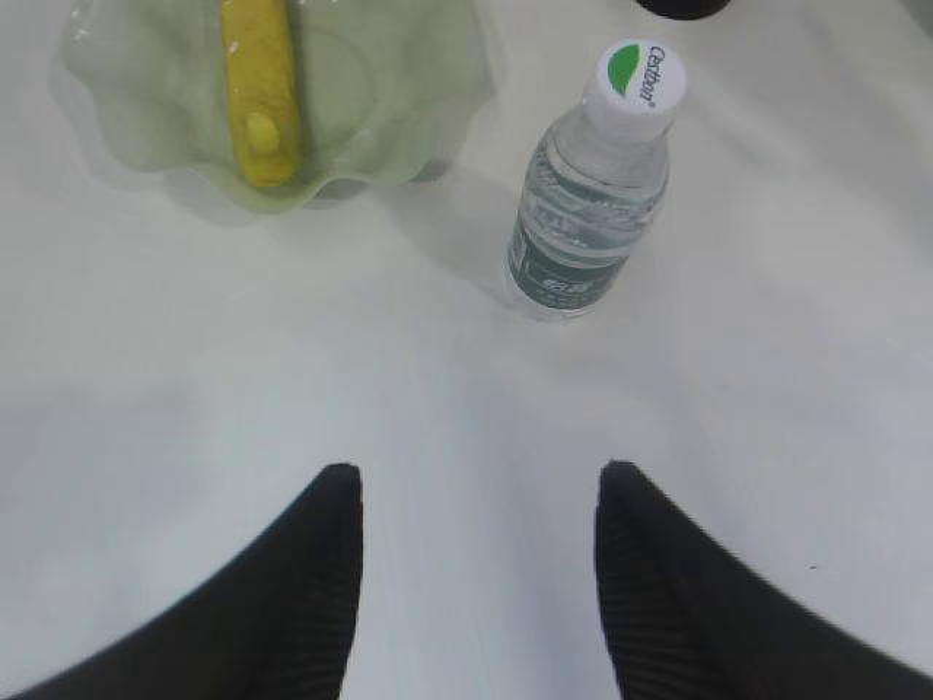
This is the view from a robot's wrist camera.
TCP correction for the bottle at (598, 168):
right: 45mm, up: 31mm
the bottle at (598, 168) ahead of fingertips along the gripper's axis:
171mm
